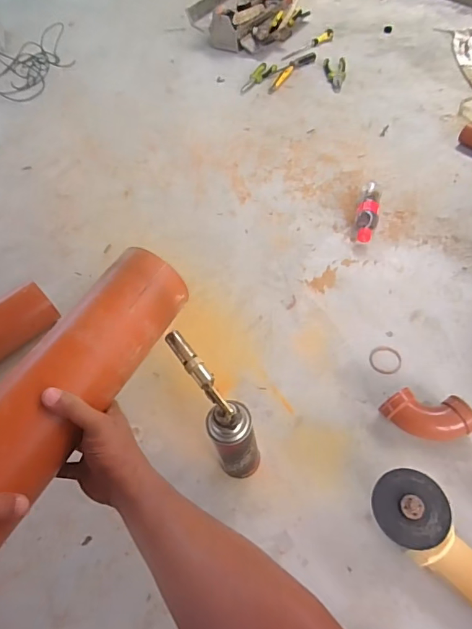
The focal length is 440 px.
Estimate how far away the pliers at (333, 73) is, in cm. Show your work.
Edge pixels: (339, 59), (339, 91)
Physical size across the view ≈ 10.9 cm
Apparent size = 91 − 59 = 32 px
Distance from the camera = focal length × physical size / apparent size = 440 × 10.9 / 32 = 149.9 cm
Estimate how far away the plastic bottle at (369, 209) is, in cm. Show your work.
Edge pixels: (372, 181), (363, 244)
Physical size across the view ≈ 15.2 cm
Apparent size = √((372 − 363)² + (244 − 181)²) = 64 px
Distance from the camera = focal length × physical size / apparent size = 440 × 15.2 / 64 = 104.5 cm
